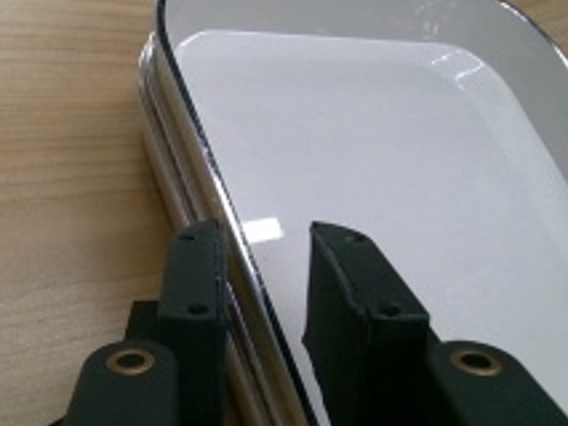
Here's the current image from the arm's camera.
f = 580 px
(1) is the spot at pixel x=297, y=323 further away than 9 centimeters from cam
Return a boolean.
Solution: True
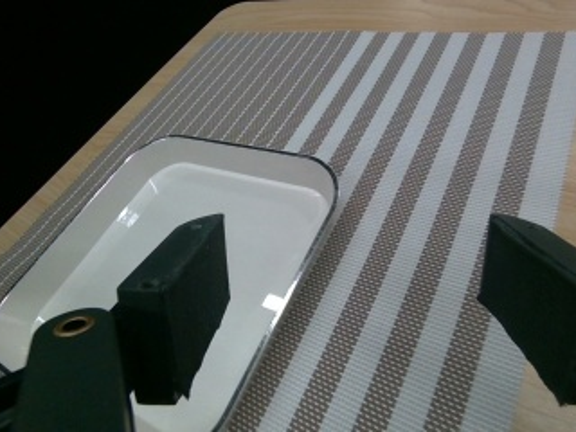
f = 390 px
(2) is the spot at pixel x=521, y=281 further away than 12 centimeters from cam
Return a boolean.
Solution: False
